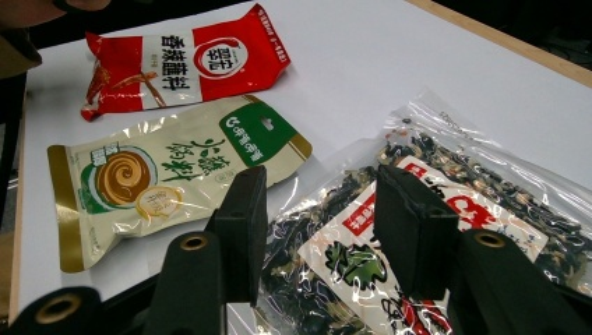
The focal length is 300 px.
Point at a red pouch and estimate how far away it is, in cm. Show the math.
Pixel: (214, 62)
Edge pixels: (93, 76), (280, 44)
Apparent span = sqrt((280 - 93)^2 + (76 - 44)^2) = 190 px
True span ≈ 20.3 cm
Distance from the camera = focal length * true span / apparent span = 300 * 20.3 / 190 = 32.1 cm
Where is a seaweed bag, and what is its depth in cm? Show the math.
Pixel: (143, 180)
Edge pixels: (58, 210), (305, 141)
Apparent span = sqrt((305 - 58)^2 + (210 - 141)^2) = 256 px
True span ≈ 18.8 cm
Distance from the camera = focal length * true span / apparent span = 300 * 18.8 / 256 = 22.0 cm
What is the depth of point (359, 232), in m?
0.188
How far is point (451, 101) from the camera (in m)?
0.296
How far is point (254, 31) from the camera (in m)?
0.381
